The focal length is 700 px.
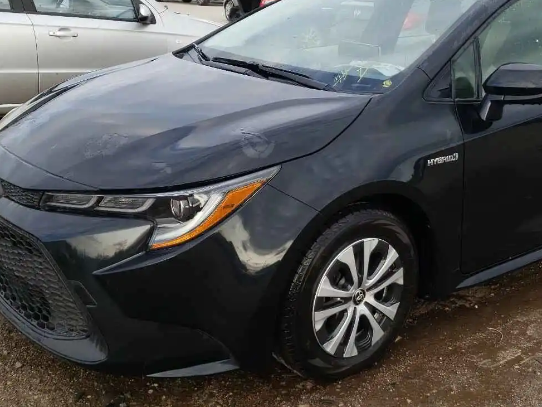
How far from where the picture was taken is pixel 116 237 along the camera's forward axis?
7.73 ft

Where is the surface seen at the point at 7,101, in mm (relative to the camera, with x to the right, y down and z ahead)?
(-2162, -844, 6016)

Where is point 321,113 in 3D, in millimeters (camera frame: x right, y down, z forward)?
(194, -343, 2672)

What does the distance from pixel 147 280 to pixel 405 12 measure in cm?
180

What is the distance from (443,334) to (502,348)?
27 cm

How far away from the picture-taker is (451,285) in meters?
3.07

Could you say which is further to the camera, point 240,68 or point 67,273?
point 240,68

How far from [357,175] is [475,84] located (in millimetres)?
811

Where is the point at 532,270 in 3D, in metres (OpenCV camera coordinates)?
(1.50, 0.38, 3.94)

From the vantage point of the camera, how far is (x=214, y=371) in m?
2.52

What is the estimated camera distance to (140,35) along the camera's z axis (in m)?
6.43

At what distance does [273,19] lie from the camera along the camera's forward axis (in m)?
3.81

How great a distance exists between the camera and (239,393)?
111 inches

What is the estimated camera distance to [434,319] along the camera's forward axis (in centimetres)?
337

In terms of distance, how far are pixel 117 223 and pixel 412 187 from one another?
44.2 inches

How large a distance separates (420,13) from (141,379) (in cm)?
201

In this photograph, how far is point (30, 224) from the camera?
247cm

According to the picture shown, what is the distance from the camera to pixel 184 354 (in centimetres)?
247

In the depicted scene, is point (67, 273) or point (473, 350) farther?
point (473, 350)

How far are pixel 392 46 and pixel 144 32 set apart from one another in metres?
3.84
